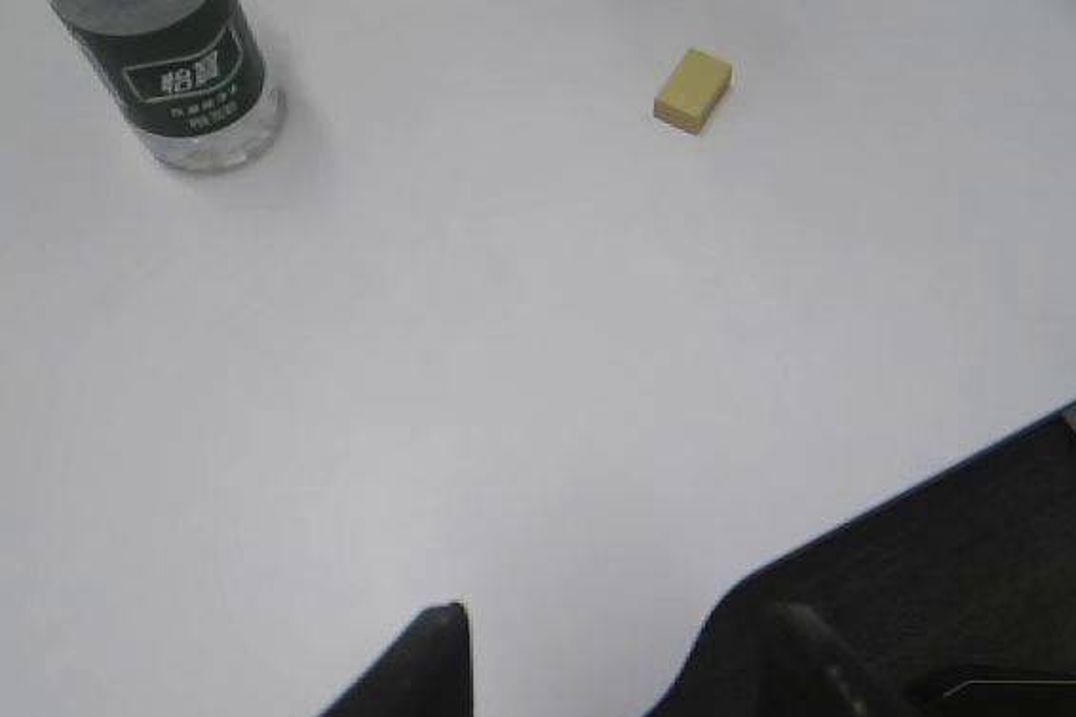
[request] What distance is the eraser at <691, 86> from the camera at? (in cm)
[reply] 38.5 centimetres or so.
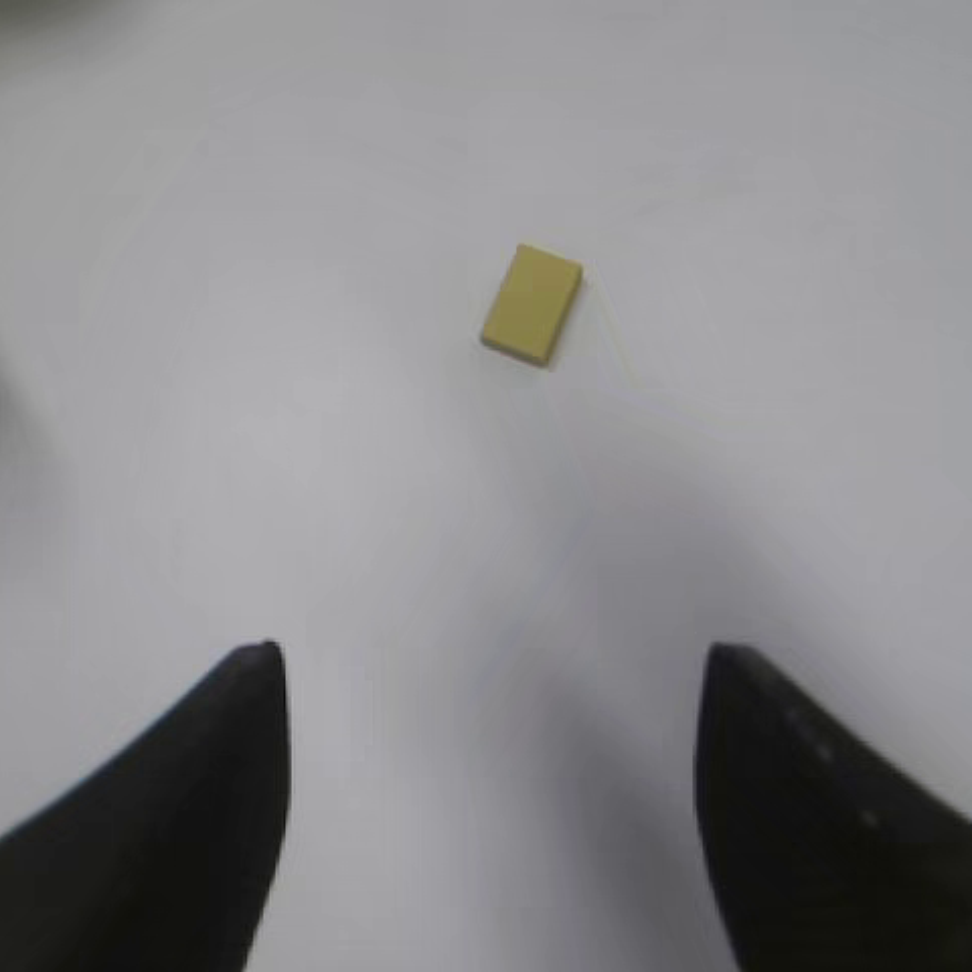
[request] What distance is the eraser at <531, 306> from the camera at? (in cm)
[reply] 29.2 centimetres or so.
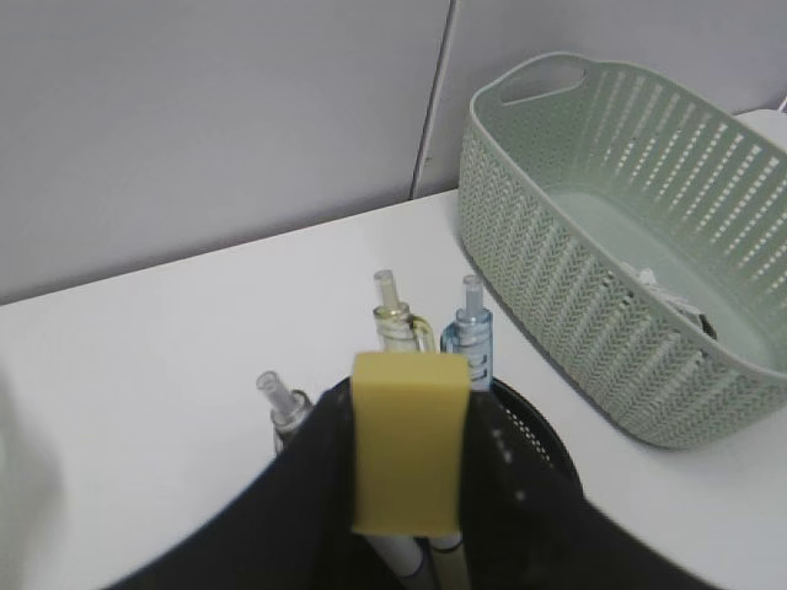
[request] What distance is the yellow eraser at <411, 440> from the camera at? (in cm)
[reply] 10.2 centimetres or so.
